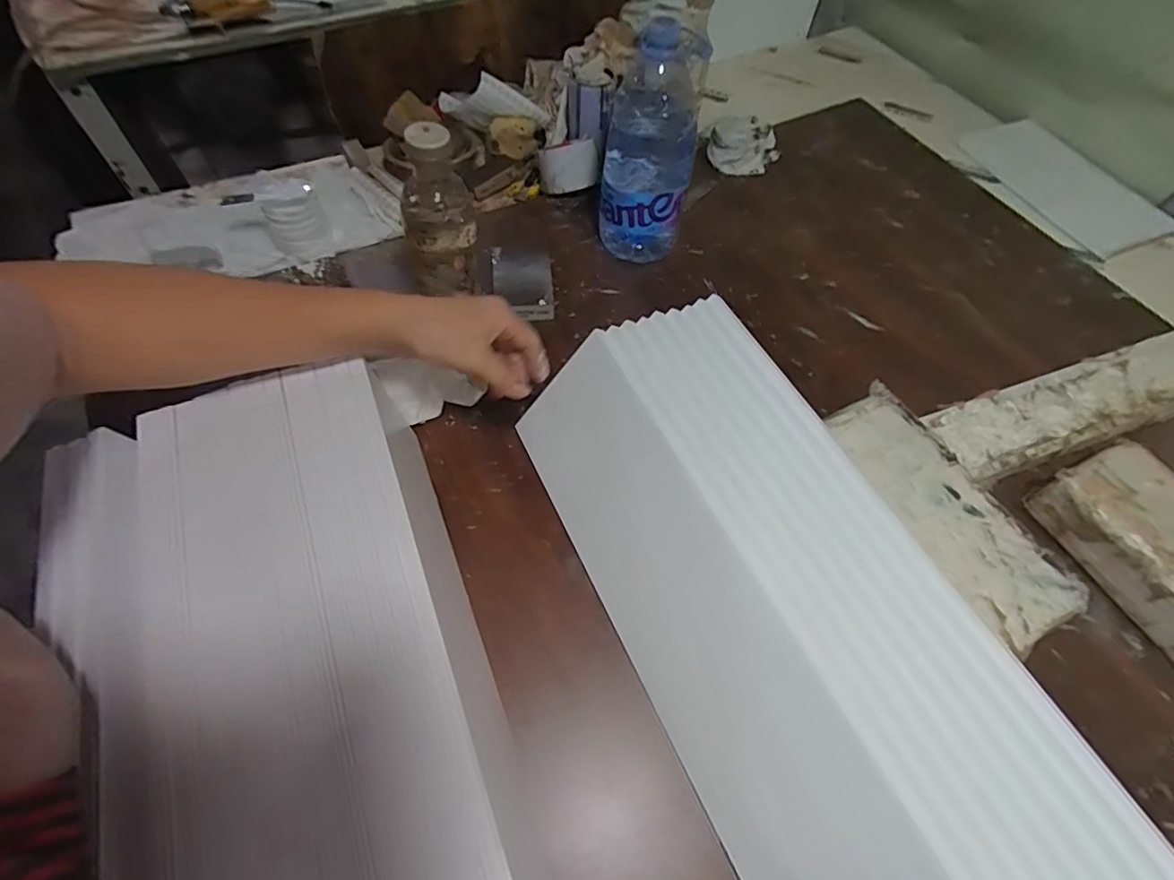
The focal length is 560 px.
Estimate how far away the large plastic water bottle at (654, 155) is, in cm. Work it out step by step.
Edges: (671, 18), (633, 262)
Actual span ~ 28.0 cm
Span in the image = sqrt((671 - 633)**2 + (262 - 18)**2) = 247 px
Distance = focal length * actual span / span in the image = 560 * 28.0 / 247 = 63.5 cm
